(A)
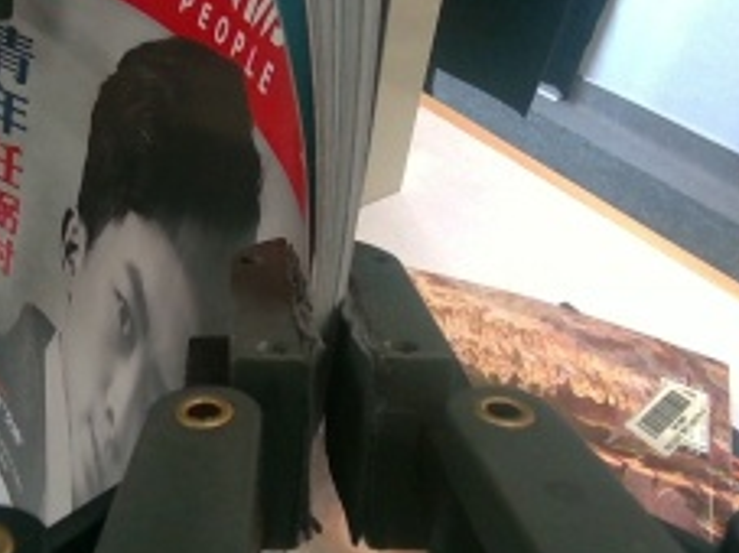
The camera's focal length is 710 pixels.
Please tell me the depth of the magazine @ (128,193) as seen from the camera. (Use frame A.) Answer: around 16.1 centimeters
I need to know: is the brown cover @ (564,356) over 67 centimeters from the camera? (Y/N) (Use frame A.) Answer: N
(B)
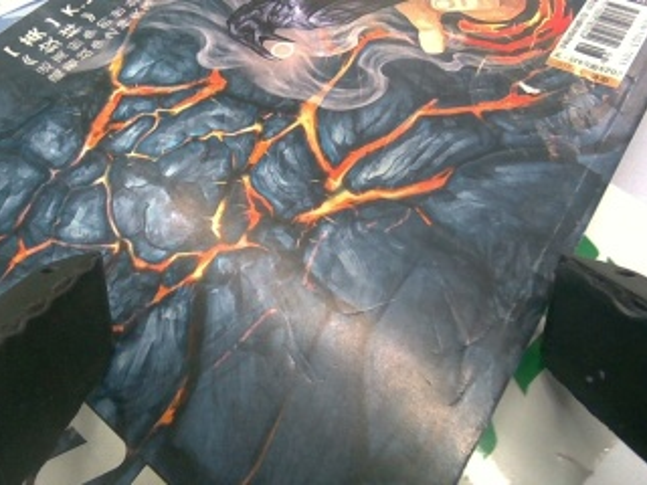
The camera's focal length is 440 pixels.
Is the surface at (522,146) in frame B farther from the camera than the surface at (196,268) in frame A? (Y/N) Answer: N
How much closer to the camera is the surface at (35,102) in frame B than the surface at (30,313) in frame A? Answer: 9.2 centimeters
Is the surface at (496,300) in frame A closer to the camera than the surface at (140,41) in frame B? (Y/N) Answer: N
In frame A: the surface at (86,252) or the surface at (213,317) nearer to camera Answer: the surface at (213,317)
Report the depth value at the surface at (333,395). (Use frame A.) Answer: around 8.9 centimeters
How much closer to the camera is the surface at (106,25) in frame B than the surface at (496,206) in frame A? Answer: 34.8 centimeters
